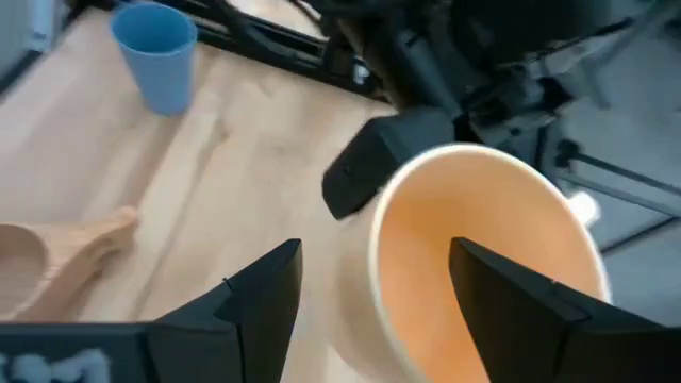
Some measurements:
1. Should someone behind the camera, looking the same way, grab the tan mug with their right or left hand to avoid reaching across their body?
right
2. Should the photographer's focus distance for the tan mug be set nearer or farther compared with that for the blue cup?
nearer
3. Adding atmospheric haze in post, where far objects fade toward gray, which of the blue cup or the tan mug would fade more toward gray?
the blue cup
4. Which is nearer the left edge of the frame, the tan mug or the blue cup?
the blue cup
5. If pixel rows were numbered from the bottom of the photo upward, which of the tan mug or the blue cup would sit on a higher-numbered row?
the blue cup
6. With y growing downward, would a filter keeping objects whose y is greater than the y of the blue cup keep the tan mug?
yes
